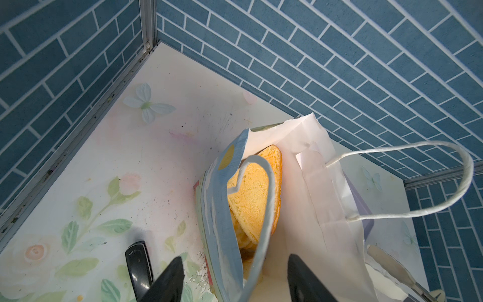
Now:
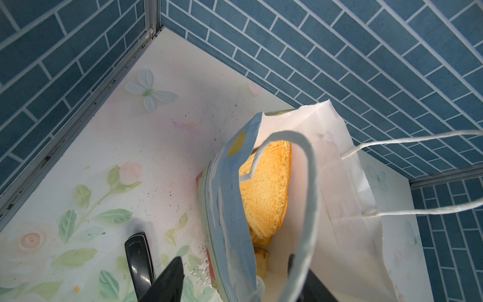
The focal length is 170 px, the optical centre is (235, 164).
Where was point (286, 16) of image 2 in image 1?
[276, 30]
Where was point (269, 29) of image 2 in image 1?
[261, 42]
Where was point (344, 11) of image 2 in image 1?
[330, 25]
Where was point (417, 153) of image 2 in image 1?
[409, 155]
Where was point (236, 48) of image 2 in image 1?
[230, 60]
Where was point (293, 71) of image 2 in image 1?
[285, 80]
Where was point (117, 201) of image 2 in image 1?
[117, 212]
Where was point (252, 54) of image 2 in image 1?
[245, 65]
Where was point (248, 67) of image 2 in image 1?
[242, 77]
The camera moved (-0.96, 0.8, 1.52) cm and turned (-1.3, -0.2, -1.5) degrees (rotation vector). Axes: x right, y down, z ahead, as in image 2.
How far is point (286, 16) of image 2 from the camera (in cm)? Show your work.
Match in image 1: (276, 30)
Lens distortion: small, but non-square pixels can throw off triangulation
Depth by eye ≈ 42.9 cm
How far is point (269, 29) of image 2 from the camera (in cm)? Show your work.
Match in image 1: (261, 42)
Lens distortion: small, but non-square pixels can throw off triangulation
Depth by eye ≈ 45.9 cm
